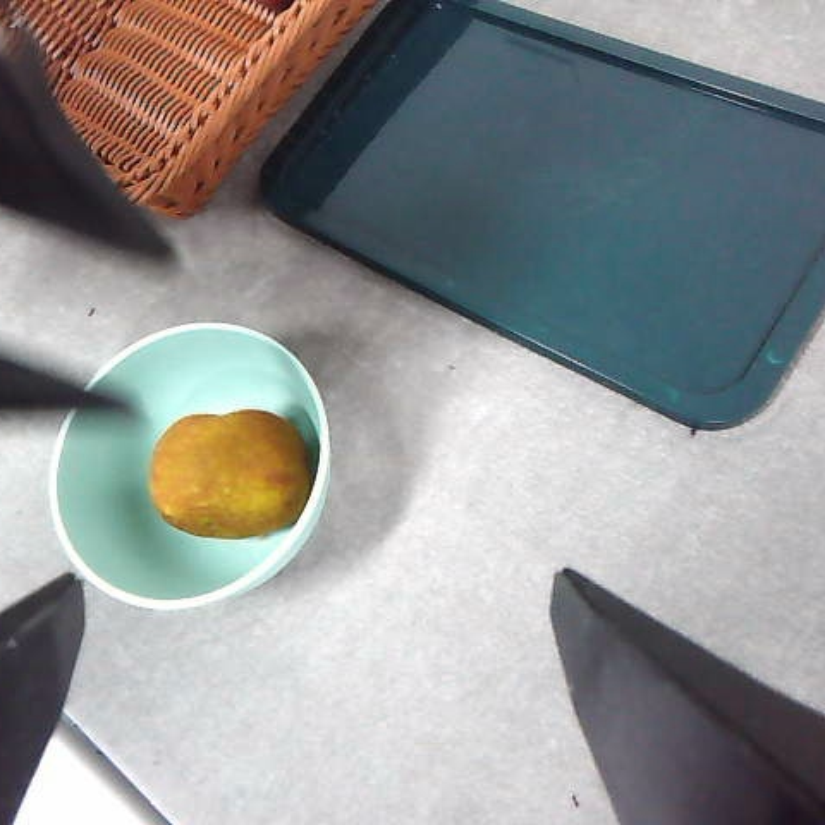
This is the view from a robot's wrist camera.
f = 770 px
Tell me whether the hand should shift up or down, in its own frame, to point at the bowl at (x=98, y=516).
down
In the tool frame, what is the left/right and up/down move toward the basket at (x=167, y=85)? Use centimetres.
left: 9; up: 8
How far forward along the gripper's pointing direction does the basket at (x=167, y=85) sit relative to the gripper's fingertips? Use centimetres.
39
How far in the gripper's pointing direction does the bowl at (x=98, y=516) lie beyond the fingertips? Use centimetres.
18
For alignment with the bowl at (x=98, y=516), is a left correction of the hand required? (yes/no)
yes
